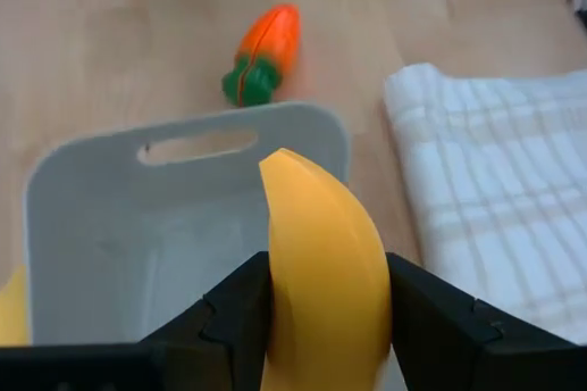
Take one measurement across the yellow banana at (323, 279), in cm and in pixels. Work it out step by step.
Actual size: about 2.7 cm
Opposite edges: (271, 279), (388, 280)
Apparent size = sqrt((388 - 271)^2 + (280 - 279)^2) = 117 px
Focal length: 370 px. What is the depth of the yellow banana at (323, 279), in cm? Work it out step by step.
Distance from the camera = focal length * actual size / apparent size = 370 * 2.7 / 117 = 8.5 cm
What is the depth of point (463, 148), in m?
0.241
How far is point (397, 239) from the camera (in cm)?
23.8
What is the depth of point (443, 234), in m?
0.214
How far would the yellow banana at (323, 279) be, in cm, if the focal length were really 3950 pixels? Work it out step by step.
Distance from the camera = focal length * actual size / apparent size = 3950 * 2.7 / 117 = 91.2 cm
